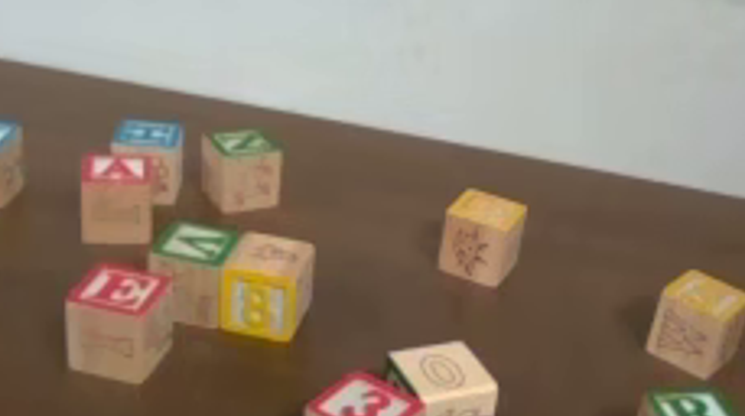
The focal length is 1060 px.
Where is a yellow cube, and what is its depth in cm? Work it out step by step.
Location: (268, 274)
Opposite edges: (262, 335), (271, 238)
Size in pixels = √((271 − 262)² + (335 − 238)²) = 97 px
Physical size ≈ 4.0 cm
Depth = focal length × physical size / size in pixels = 1060 × 4.0 / 97 = 43.7 cm
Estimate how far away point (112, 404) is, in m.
0.383
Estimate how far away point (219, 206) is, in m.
0.523
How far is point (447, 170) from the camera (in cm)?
60.2
